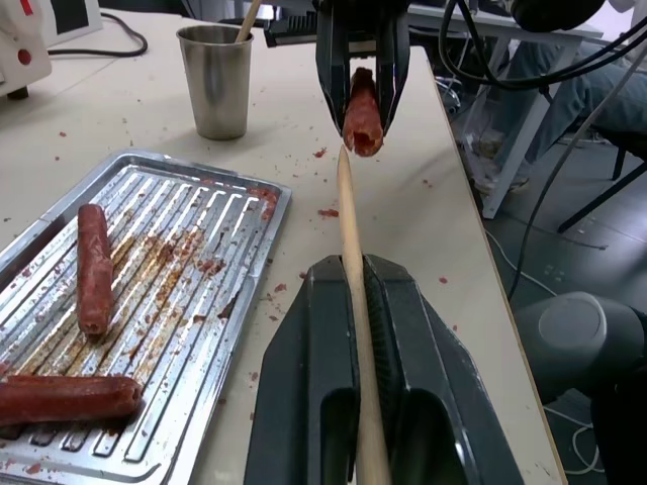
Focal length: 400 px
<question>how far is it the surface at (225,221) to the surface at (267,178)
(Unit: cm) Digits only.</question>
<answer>6.7</answer>
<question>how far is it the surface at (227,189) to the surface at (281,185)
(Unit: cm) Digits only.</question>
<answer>4.0</answer>
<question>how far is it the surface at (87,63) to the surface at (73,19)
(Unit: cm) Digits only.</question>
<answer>10.6</answer>
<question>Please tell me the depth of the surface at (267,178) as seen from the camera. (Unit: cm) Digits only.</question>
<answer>32.5</answer>
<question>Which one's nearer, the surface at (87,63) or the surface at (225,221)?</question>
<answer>surface at (225,221)</answer>
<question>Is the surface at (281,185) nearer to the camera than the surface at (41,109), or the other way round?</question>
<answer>surface at (281,185)</answer>
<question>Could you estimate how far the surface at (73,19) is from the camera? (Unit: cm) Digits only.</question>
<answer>54.8</answer>
